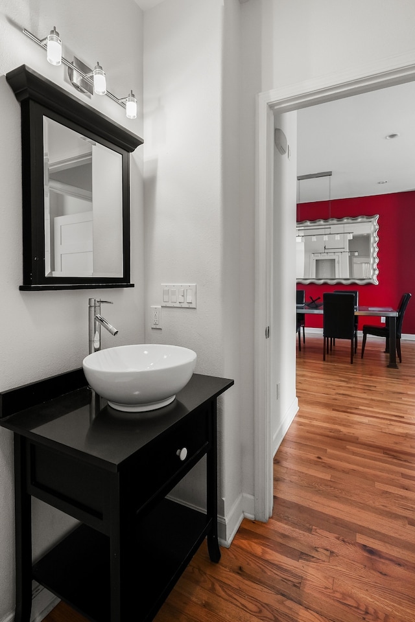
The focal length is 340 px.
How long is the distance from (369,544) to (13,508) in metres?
1.50

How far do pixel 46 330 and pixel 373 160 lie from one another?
5035mm

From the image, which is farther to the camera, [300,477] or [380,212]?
[380,212]

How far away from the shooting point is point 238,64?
1.64 metres

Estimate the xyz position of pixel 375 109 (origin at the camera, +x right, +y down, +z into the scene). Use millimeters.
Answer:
(1645, -1975, 3363)

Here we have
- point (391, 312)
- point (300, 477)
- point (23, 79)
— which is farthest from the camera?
point (391, 312)

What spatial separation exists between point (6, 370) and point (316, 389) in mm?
3233

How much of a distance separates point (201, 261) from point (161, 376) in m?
0.70

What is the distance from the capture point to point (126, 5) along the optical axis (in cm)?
160

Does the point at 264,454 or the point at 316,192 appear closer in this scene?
the point at 264,454

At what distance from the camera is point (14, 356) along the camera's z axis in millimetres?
1149

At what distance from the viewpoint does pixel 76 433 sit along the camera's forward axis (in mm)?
961

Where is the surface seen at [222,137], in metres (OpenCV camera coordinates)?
(0.06, -0.75, 1.49)

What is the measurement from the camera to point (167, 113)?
164 centimetres

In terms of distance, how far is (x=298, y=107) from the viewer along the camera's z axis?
161 centimetres

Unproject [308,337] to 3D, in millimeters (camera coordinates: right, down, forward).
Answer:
(2055, 535, 7012)

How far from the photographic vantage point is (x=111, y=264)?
5.05ft

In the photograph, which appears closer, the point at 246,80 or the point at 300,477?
the point at 246,80

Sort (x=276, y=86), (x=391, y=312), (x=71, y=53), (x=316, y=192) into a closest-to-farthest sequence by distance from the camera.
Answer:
1. (x=71, y=53)
2. (x=276, y=86)
3. (x=391, y=312)
4. (x=316, y=192)

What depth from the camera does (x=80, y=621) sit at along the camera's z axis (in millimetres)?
1206

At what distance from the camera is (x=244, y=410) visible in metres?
1.72

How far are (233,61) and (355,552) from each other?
7.47 feet

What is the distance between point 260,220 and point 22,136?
3.29 ft
